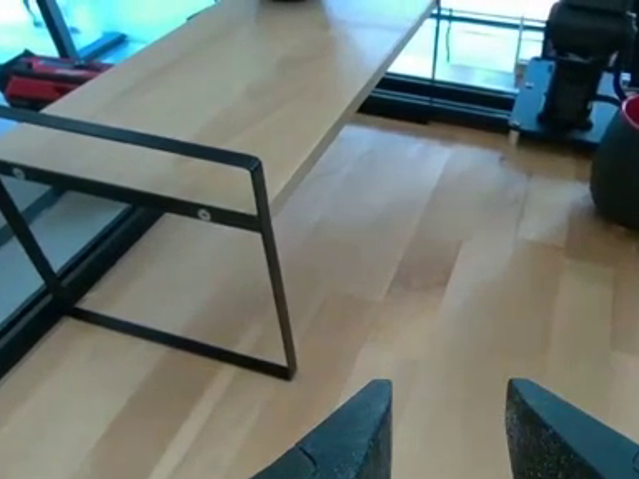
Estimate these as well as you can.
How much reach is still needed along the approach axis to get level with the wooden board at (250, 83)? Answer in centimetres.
Approximately 33.9 cm
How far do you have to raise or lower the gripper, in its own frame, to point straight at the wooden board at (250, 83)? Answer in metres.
0.074 m up
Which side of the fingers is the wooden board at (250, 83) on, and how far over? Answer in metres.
0.122 m left
